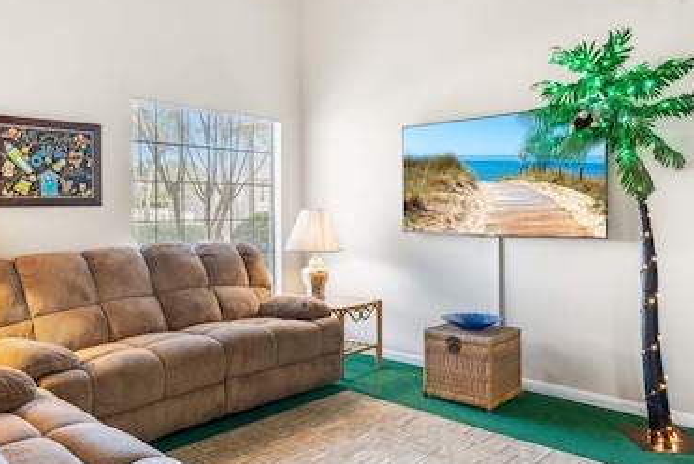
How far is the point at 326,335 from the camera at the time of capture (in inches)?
148

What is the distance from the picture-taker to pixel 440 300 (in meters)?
4.33

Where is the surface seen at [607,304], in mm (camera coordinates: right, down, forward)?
(1565, 437, 3667)

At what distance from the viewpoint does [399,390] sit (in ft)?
12.7

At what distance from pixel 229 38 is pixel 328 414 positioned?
2982mm

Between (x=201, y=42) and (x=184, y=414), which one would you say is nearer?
(x=184, y=414)

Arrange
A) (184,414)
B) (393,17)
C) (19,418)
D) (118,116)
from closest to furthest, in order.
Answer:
(19,418)
(184,414)
(118,116)
(393,17)

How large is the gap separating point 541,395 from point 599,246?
41.1 inches

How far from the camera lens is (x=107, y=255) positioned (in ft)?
11.1

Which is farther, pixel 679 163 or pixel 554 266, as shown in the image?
pixel 554 266

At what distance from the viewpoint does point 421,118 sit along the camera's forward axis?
4351 mm

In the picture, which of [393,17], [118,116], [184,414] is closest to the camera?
[184,414]

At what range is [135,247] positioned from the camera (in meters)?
3.79

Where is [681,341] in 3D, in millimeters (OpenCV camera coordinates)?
(1865, 615, 3444)

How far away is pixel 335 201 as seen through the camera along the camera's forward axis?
16.2 feet

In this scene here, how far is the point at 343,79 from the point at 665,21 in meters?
2.31

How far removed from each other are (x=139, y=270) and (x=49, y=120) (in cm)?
110

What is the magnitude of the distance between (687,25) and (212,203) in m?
3.30

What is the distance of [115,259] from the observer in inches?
133

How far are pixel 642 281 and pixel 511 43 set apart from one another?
69.4 inches

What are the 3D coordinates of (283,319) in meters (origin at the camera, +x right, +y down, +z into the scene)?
(-0.44, 0.59, 3.79)

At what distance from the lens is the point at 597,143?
324 centimetres

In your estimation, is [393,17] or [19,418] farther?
[393,17]
